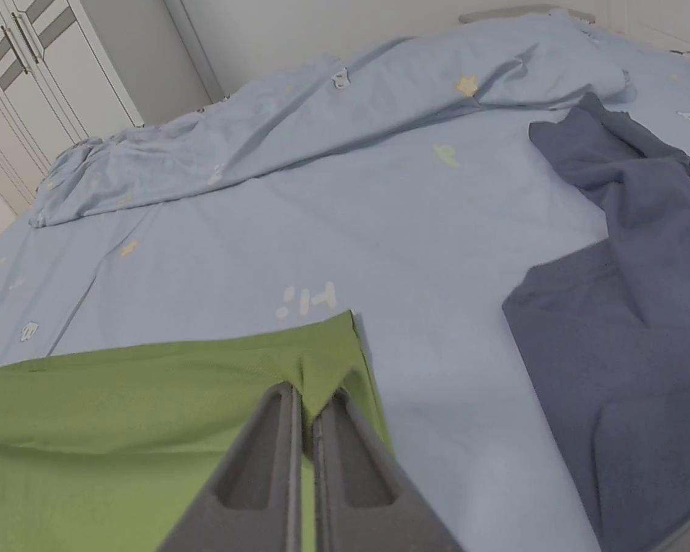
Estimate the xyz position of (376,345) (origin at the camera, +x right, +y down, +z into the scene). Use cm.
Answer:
(2.1, 4.6, 21.4)

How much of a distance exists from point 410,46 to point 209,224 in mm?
450

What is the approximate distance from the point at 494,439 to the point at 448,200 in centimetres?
20.9

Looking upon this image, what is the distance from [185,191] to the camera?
1.458 ft

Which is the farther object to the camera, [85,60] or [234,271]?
[85,60]

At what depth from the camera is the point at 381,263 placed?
261 millimetres

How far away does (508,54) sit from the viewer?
0.363m

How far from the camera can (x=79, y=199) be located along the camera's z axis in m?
0.534

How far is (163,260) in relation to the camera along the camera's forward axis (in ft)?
1.120

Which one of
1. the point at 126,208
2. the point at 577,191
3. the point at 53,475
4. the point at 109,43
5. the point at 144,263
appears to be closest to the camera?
the point at 53,475

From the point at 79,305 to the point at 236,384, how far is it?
0.951ft

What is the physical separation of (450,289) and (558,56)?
0.407 metres

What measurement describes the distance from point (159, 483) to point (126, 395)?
78 mm

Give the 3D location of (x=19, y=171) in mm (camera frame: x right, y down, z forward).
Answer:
(-1800, -516, 1128)

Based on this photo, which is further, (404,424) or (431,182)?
(431,182)

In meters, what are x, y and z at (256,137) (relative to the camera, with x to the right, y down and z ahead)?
(-0.129, -0.205, 0.428)

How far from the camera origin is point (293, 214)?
1.110ft

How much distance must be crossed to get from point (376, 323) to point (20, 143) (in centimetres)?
193.5

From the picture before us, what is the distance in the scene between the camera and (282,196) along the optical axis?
1.210 feet

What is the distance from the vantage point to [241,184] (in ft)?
1.388

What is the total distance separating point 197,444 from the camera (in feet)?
0.597

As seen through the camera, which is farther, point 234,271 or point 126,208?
point 126,208

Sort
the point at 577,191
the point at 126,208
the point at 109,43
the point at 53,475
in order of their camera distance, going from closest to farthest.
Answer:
the point at 53,475 < the point at 577,191 < the point at 126,208 < the point at 109,43
